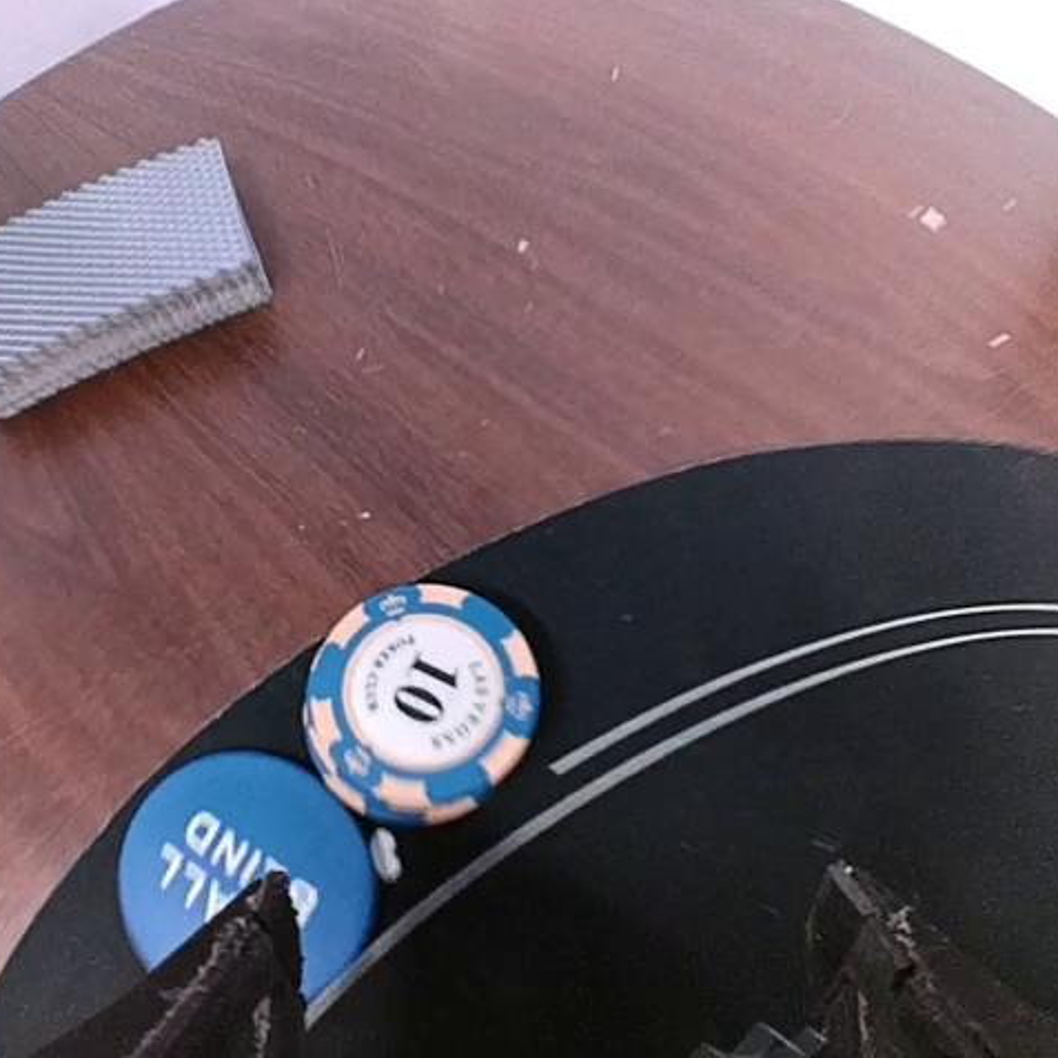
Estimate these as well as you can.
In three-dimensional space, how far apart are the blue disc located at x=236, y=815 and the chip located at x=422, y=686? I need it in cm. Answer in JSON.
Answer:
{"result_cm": 4.2}
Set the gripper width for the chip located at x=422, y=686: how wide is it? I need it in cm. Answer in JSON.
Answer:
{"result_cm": 4.4}
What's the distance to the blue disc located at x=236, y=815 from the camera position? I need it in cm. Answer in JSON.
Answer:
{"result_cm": 11.9}
